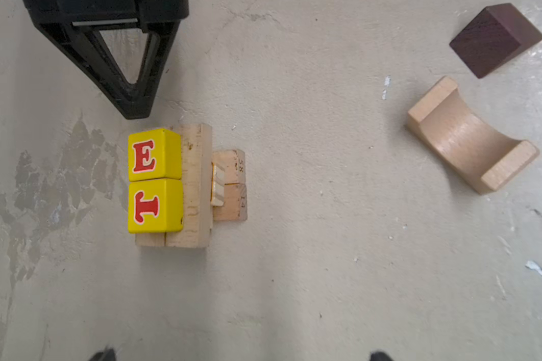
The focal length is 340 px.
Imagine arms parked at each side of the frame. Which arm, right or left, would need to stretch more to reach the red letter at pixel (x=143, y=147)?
Right

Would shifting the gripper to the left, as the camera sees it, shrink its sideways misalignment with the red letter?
Yes

